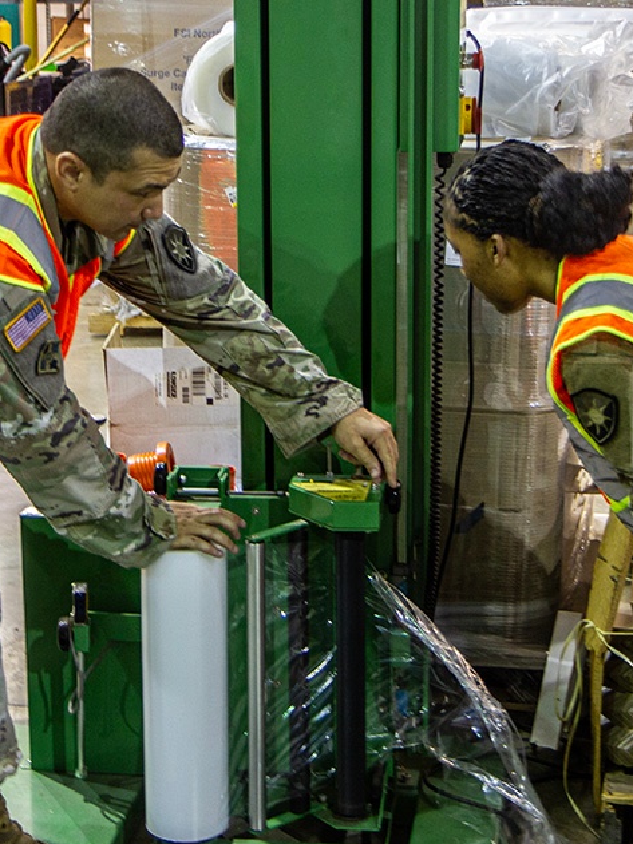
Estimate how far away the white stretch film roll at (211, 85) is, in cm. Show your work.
Opposite edges: (229, 19), (231, 137)
Physical size: about 31.4 cm
Apparent size = sqrt((231 - 229)^2 + (137 - 19)^2) = 118 px
Focal length: about 1440 px
Depth = focal length * physical size / apparent size = 1440 * 31.4 / 118 = 383.2 cm
